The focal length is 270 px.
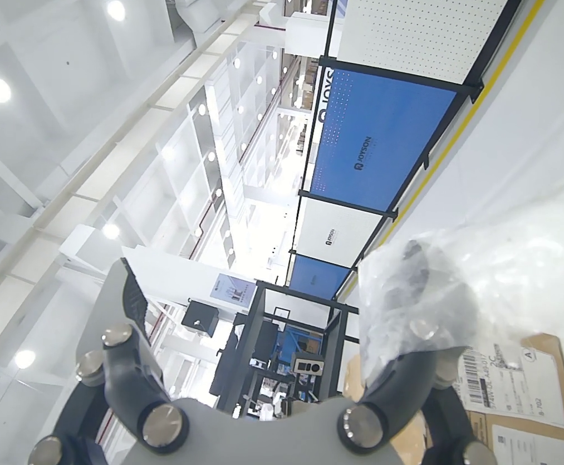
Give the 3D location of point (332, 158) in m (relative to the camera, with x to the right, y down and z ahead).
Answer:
(0.461, -0.657, 2.458)

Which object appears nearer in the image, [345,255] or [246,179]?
[345,255]

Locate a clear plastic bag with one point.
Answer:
(418, 282)

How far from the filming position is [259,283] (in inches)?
39.73

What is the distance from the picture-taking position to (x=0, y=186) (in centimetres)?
316.8

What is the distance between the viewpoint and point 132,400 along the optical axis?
2.41 inches

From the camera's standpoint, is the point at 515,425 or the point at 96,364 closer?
the point at 96,364

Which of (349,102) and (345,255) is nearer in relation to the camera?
(349,102)

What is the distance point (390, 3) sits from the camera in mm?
1527

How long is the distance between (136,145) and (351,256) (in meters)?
3.71

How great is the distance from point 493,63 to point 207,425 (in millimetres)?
2520

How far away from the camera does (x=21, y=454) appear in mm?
3308

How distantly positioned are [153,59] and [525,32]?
573.2 cm

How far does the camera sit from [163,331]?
16.706ft

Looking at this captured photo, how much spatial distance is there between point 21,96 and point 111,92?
137.0 centimetres

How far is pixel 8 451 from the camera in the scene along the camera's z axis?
314.5 centimetres

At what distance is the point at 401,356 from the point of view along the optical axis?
71 mm

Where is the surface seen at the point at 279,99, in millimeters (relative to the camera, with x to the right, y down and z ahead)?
(-81, -3574, 7230)
